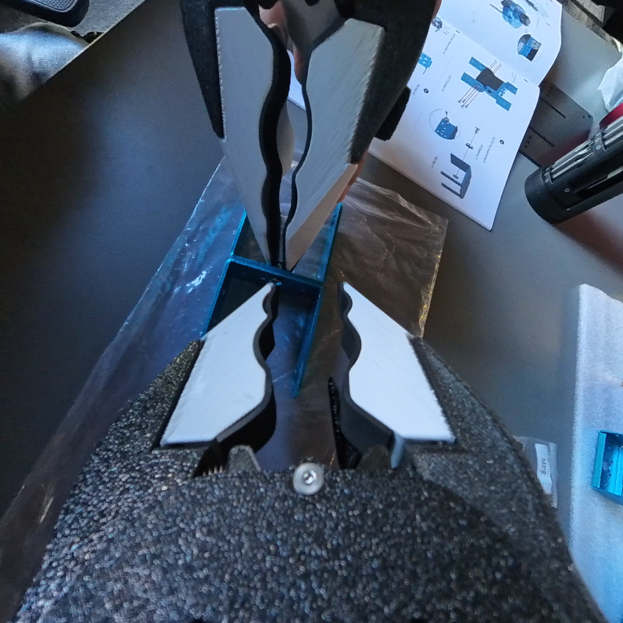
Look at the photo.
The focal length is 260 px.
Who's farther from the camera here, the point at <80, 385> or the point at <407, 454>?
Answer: The point at <80, 385>
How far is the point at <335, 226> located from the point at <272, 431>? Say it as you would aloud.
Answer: One hundred twenty-nine millimetres
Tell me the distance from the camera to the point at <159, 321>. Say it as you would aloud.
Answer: One hundred fifty millimetres
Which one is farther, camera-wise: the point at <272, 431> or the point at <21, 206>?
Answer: The point at <21, 206>
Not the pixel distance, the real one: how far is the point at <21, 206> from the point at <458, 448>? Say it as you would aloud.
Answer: Two hundred thirty-three millimetres
